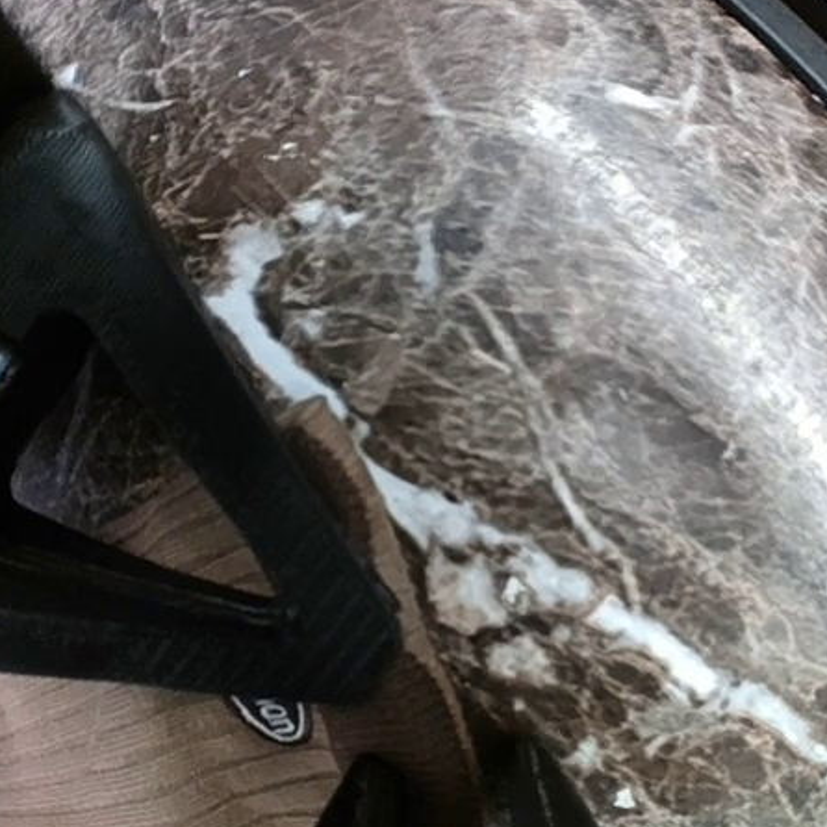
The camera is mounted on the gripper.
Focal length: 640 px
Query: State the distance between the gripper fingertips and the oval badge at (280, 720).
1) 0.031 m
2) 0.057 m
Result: 1
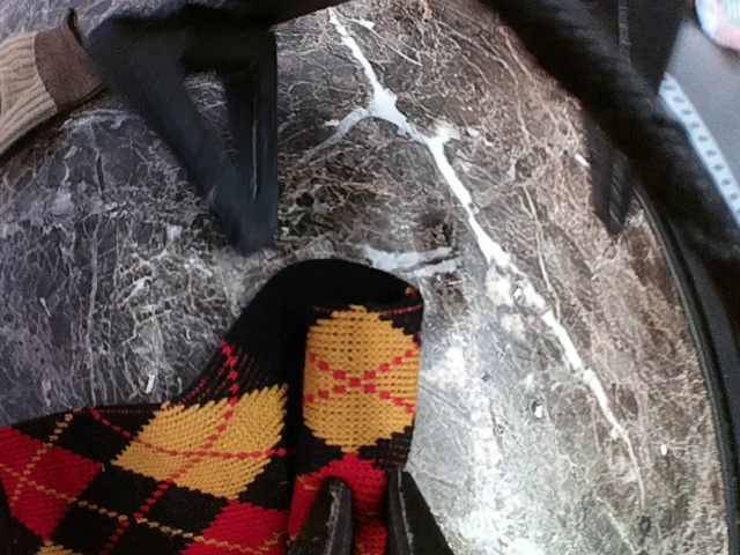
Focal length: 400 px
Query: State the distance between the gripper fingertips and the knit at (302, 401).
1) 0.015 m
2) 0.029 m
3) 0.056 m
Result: 2
